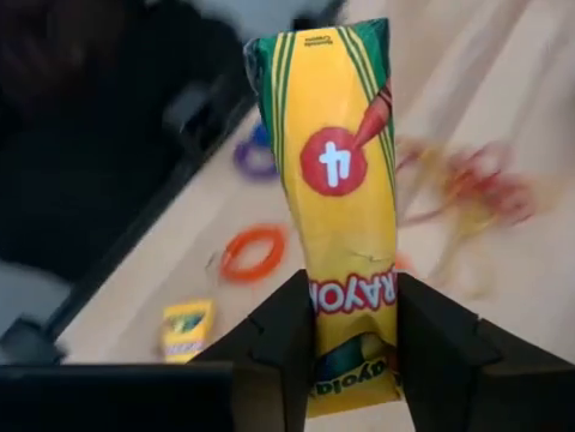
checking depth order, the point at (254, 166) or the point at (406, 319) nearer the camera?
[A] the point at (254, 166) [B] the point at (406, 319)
[B]
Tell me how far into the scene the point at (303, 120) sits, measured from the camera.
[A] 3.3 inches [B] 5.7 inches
[A]
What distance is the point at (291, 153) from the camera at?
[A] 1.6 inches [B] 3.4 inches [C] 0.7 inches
[B]
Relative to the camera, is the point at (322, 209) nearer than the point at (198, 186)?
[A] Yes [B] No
[A]
